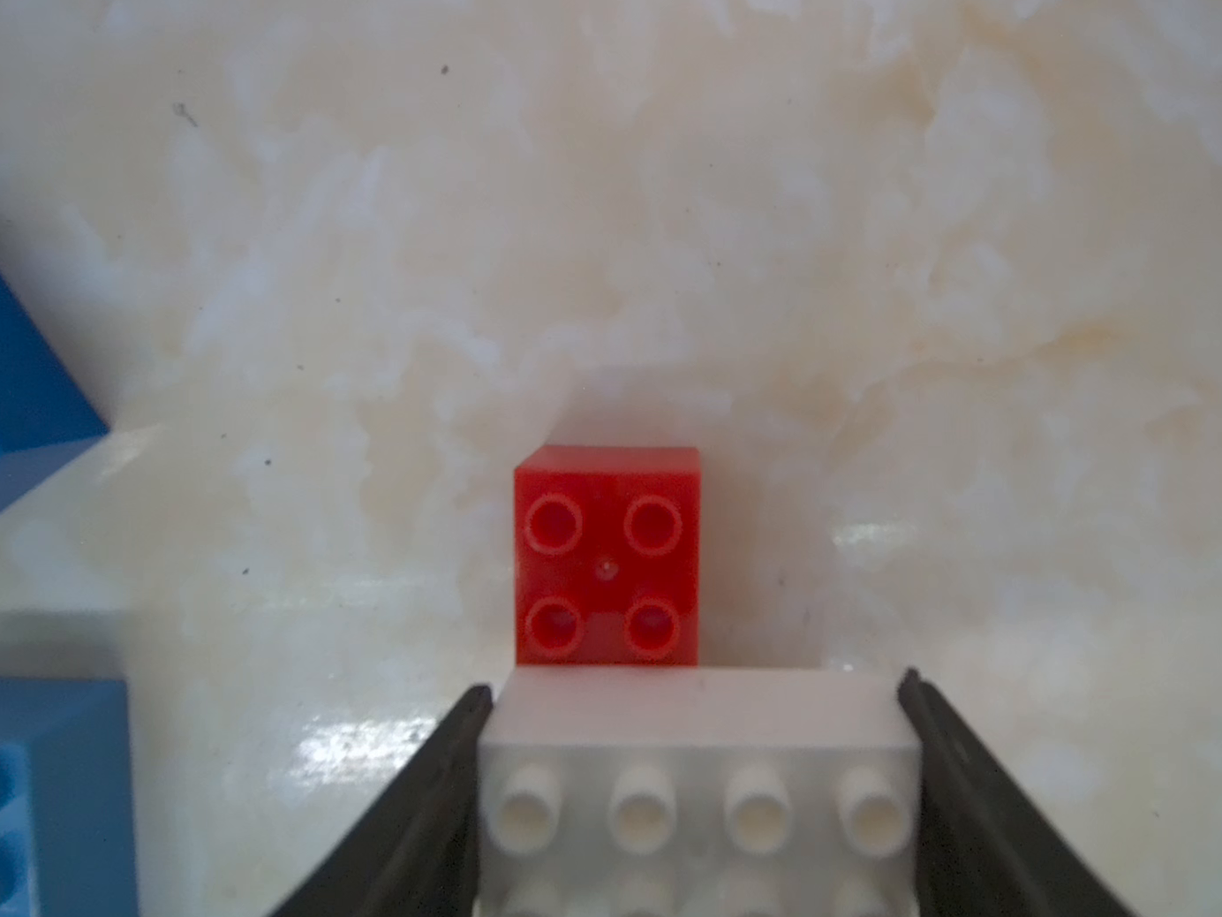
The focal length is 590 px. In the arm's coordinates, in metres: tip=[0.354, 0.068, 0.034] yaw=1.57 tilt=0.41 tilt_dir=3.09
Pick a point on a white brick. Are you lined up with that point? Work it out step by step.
White brick: pixel (697, 800)
Spot straight below the gripper: (701, 732)
Error right in the picture: about -0.002 m
Error up in the picture: about 0.005 m (measured in the arm's xy plane; from this camera angle, the point appears below the landing spot)
Picture right, in the arm's axes = (cos(yaw), sin(yaw)) = (cos(1.57), sin(1.57)) = (0.001, 1.000)
Picture up, in the arm's axes = (-sin(yaw), cos(yaw)) = (-1.000, 0.001)
Move = error right * picture right + error up * picture up = -0.002 * (0.001, 1.000) + 0.005 * (-1.000, 0.001) = (-0.005, -0.002) m
New position = tip + move = (0.354, 0.068) + (-0.005, -0.002) = (0.349, 0.066) m
Distance to move = sqrt((-0.005)^2 + (-0.002)^2) = 0.005 m
Lined up (within 0.02 m)? 0.005 < 0.02, so yes
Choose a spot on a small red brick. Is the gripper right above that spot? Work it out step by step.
Small red brick: pixel (608, 556)
Spot straight below the gripper: (701, 732)
Error right in the picture: about -0.015 m
Error up in the picture: about 0.027 m
Picture right, in the arm's axes = (cos(yaw), sin(yaw)) = (cos(1.57), sin(1.57)) = (0.001, 1.000)
Picture up, in the arm's axes = (-sin(yaw), cos(yaw)) = (-1.000, 0.001)
Move = error right * picture right + error up * picture up = -0.015 * (0.001, 1.000) + 0.027 * (-1.000, 0.001) = (-0.027, -0.015) m
New position = tip + move = (0.354, 0.068) + (-0.027, -0.015) = (0.327, 0.053) m
Distance to move = sqrt((-0.027)^2 + (-0.015)^2) = 0.031 m
Lined up (within 0.02 m)? 0.031 >= 0.02, so no
